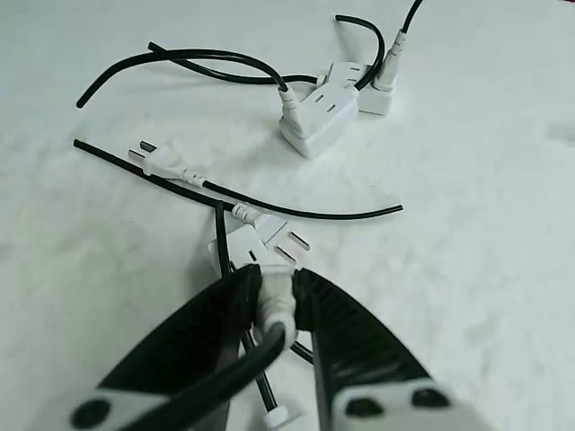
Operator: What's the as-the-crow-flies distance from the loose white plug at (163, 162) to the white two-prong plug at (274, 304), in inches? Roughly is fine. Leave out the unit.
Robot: 7
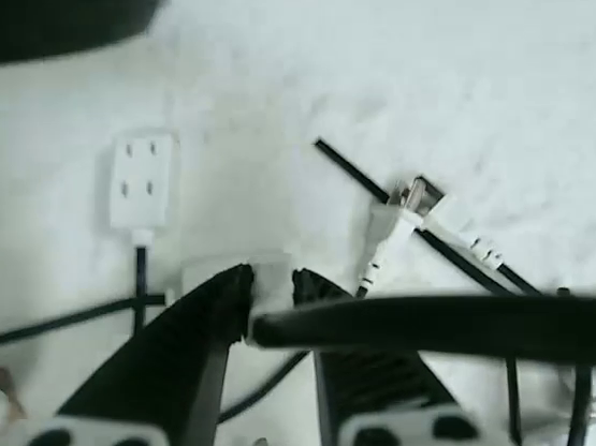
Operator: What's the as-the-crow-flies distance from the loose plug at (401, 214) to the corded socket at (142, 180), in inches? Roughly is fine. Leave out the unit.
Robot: 5
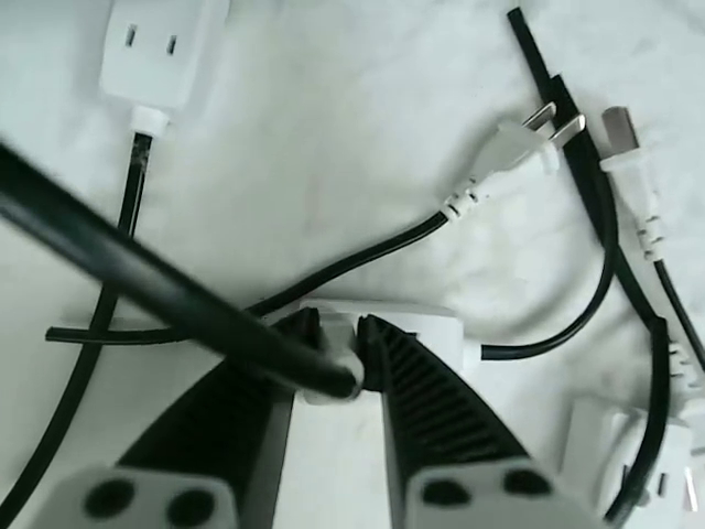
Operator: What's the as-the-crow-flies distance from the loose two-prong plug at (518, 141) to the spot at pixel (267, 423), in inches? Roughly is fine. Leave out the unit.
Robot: 5
